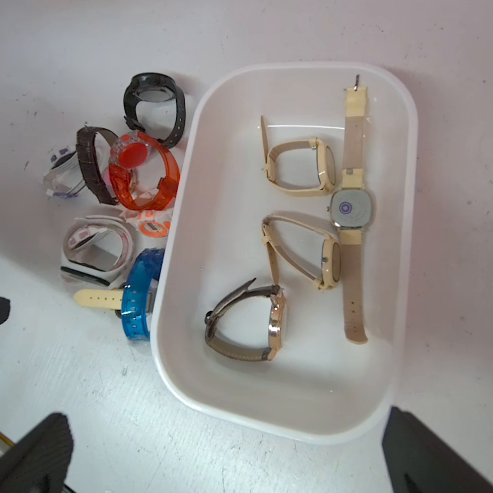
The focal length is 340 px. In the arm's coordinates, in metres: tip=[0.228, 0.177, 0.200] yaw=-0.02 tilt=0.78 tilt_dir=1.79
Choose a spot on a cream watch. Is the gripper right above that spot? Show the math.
Cream watch: at (323, 166)
Where the gripper would land: (288, 378)
Error right in the picture ~ 0.036 m
Error up in the picture ~ 0.153 m
Picture right, in the arm's axes = (cos(yaw), sin(yaw)) = (cos(-0.02), sin(-0.02)) = (1.000, -0.020)
Picture up, in the arm's axes = (-sin(yaw), cos(yaw)) = (0.020, 1.000)
Move = error right * picture right + error up * picture up = 0.036 * (1.000, -0.020) + 0.153 * (0.020, 1.000) = (0.039, 0.152) m
New position = tip + move = (0.228, 0.177) + (0.039, 0.152) = (0.267, 0.329) m
Length of the move = sqrt(0.039**2 + 0.152**2) = 0.157 m
Lined up (within 0.02 m)? 0.157 >= 0.02, so no
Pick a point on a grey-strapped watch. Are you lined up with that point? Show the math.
Grey-strapped watch: at (276, 318)
Where the gripper would land: (288, 378)
Error right in the picture ~ -0.006 m
Error up in the picture ~ 0.042 m
Picture right, in the arm's axes = (cos(yaw), sin(yaw)) = (cos(-0.02), sin(-0.02)) = (1.000, -0.020)
Picture up, in the arm's axes = (-sin(yaw), cos(yaw)) = (0.020, 1.000)
Move = error right * picture right + error up * picture up = -0.006 * (1.000, -0.020) + 0.042 * (0.020, 1.000) = (-0.005, 0.042) m
New position = tip + move = (0.228, 0.177) + (-0.005, 0.042) = (0.223, 0.219) m
Length of the move = sqrt((-0.005)**2 + 0.042**2) = 0.042 m
Lined up (within 0.02 m)? 0.042 >= 0.02, so no
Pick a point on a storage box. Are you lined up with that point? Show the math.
Storage box: at (314, 392)
Where the gripper would land: (288, 378)
Error right in the picture ~ 0.019 m
Error up in the picture ~ -0.009 m
Picture right, in the arm's axes = (cos(yaw), sin(yaw)) = (cos(-0.02), sin(-0.02)) = (1.000, -0.020)
Picture up, in the arm's axes = (-sin(yaw), cos(yaw)) = (0.020, 1.000)
Move = error right * picture right + error up * picture up = 0.019 * (1.000, -0.020) + (-0.009) * (0.020, 1.000) = (0.019, -0.009) m
New position = tip + move = (0.228, 0.177) + (0.019, -0.009) = (0.247, 0.168) m
Length of the move = sqrt(0.019**2 + (-0.009)**2) = 0.021 m
Lined up (within 0.02 m)? 0.021 >= 0.02, so no
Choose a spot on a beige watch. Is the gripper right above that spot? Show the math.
Beige watch: at (350, 208)
Where the gripper would land: (288, 378)
Error right in the picture ~ 0.056 m
Error up in the picture ~ 0.126 m
Picture right, in the arm's axes = (cos(yaw), sin(yaw)) = (cos(-0.02), sin(-0.02)) = (1.000, -0.020)
Picture up, in the arm's axes = (-sin(yaw), cos(yaw)) = (0.020, 1.000)
Move = error right * picture right + error up * picture up = 0.056 * (1.000, -0.020) + 0.126 * (0.020, 1.000) = (0.059, 0.125) m
New position = tip + move = (0.228, 0.177) + (0.059, 0.125) = (0.287, 0.302) m
Length of the move = sqrt(0.059**2 + 0.125**2) = 0.138 m
Lined up (within 0.02 m)? 0.138 >= 0.02, so no
